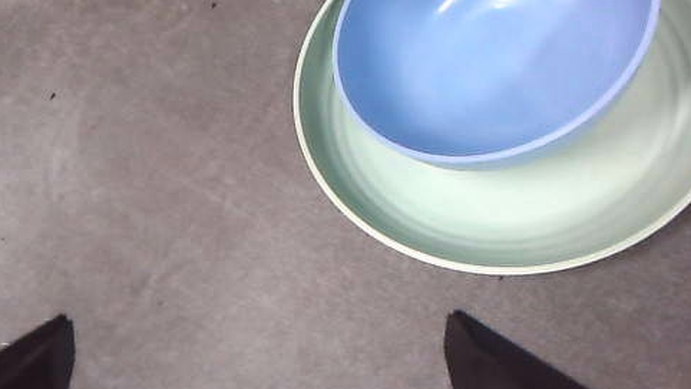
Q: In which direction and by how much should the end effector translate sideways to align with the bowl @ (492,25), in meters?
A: Right: 0.118 m.
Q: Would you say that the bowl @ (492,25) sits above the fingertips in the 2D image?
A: Yes.
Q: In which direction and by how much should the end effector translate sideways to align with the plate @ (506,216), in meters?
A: Right: 0.116 m.
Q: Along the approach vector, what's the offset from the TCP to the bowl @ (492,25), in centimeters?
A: 23.1 cm.
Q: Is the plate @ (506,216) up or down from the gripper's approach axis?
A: Down.
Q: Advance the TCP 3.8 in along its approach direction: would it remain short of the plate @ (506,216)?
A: Yes.
